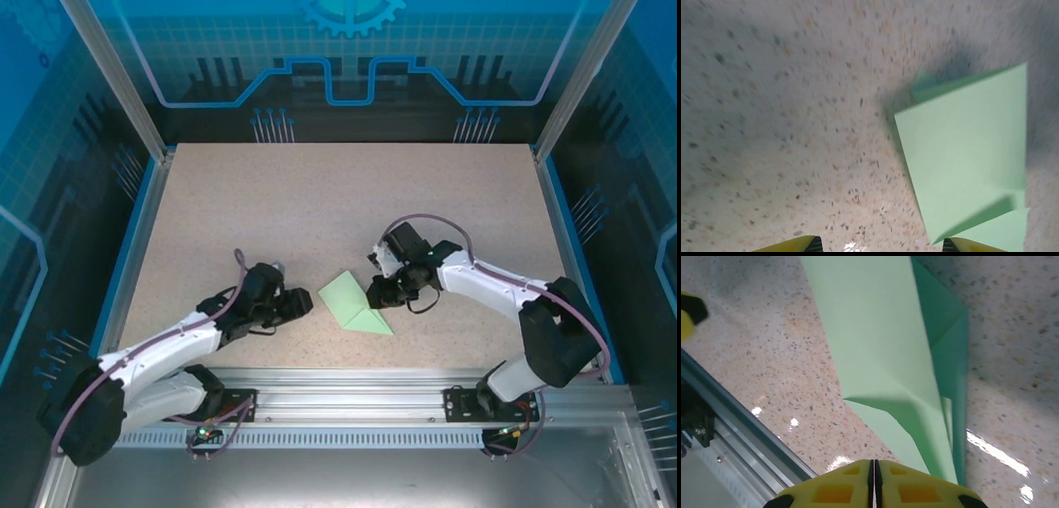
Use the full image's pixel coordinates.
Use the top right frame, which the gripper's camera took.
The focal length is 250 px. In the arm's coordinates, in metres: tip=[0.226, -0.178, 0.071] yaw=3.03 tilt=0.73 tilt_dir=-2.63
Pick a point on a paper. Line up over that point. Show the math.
Paper: at (967, 149)
Spot straight below the gripper: (820, 210)
Offset right in the image ≈ 0.098 m
Offset up in the image ≈ 0.032 m
Image right, in the arm's axes = (cos(yaw), sin(yaw)) = (cos(3.03), sin(3.03)) = (-0.994, 0.111)
Image up, in the arm's axes = (-sin(yaw), cos(yaw)) = (-0.111, -0.994)
Move = offset right * image right + offset up * image up = 0.098 * (-0.994, 0.111) + 0.032 * (-0.111, -0.994) = (-0.101, -0.021) m
New position = tip + move = (0.226, -0.178) + (-0.101, -0.021) = (0.125, -0.199) m
Length of the move = sqrt((-0.101)^2 + (-0.021)^2) = 0.103 m
Already lined up (within 0.02 m)? 0.103 >= 0.02, so no
